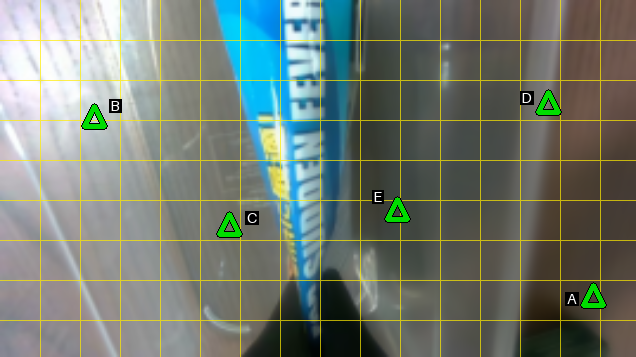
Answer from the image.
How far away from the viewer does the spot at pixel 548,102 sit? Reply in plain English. About 17.3 cm from the camera.
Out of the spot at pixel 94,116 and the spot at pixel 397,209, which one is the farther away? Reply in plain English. The spot at pixel 397,209, it's more distant.
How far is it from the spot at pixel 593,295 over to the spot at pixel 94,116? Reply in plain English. 33.3 cm
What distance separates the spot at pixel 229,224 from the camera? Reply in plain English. Approximately 17.4 cm.
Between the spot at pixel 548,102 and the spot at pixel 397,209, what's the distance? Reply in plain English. That's roughly 9.9 cm.
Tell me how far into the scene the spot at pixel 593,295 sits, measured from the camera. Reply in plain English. Roughly 23.1 cm.
